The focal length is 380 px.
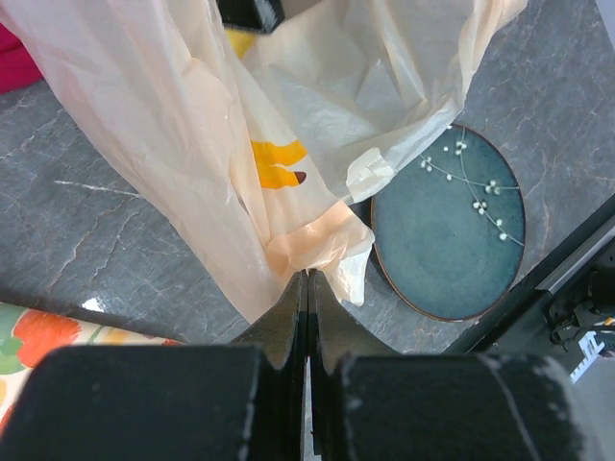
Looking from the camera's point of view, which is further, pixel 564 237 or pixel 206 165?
pixel 564 237

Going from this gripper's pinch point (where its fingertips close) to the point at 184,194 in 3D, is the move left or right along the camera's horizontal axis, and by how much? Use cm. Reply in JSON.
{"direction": "left", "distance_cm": 5.8}

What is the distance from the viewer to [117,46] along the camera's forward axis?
0.16 meters

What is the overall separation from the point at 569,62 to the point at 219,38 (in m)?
0.57

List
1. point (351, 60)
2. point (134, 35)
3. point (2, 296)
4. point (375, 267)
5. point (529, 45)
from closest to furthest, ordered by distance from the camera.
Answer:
point (134, 35), point (2, 296), point (351, 60), point (375, 267), point (529, 45)

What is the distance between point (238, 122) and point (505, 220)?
377mm

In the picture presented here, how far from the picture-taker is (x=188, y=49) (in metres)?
0.17

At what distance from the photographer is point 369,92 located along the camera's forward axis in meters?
0.34

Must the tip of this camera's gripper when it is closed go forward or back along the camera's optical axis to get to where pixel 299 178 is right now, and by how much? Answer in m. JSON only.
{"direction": "forward", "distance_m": 0.033}

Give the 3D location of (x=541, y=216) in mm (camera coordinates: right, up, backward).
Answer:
(302, 20, -493)

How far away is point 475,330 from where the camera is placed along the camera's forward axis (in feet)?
1.48

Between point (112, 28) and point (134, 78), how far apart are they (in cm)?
2.1

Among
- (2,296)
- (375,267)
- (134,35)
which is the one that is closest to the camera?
(134,35)

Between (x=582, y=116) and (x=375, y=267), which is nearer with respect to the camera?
(x=375, y=267)

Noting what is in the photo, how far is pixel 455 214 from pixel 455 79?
17.2 centimetres

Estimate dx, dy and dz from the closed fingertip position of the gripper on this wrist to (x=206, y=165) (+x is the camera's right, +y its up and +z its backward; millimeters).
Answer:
(-46, 48, -18)

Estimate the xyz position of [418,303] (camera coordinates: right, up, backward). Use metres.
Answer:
(0.106, -0.073, -0.379)

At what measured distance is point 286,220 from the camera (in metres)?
0.18

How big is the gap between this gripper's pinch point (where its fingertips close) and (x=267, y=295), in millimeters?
27

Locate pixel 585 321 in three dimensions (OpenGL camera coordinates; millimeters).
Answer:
(365, -120, -497)

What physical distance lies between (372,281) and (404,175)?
119mm

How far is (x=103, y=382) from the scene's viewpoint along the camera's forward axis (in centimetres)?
3.2

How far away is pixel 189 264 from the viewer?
320 millimetres

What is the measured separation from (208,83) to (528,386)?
0.17m

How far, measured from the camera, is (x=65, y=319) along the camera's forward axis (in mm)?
258

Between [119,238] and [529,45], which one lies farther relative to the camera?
[529,45]

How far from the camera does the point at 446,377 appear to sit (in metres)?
0.03
